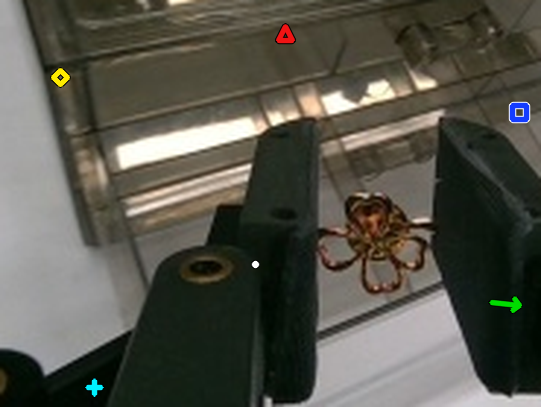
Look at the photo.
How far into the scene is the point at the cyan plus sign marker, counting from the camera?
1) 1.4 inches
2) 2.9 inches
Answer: 2)
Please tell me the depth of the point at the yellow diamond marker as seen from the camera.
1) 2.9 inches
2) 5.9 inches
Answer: 2)
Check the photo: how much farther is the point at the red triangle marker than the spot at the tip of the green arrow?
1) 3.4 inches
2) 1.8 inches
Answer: 1)
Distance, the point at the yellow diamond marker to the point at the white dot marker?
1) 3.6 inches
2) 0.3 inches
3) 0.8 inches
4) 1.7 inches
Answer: 1)
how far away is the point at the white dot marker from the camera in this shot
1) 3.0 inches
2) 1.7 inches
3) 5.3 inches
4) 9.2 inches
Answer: 1)
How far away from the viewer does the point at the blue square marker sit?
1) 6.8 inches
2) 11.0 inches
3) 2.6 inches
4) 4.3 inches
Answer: 2)
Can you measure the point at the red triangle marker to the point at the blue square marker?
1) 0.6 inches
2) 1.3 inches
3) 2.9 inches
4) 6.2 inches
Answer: 4)
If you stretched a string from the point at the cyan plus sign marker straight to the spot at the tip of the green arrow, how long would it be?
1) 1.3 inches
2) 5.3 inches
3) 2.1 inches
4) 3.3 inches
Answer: 3)
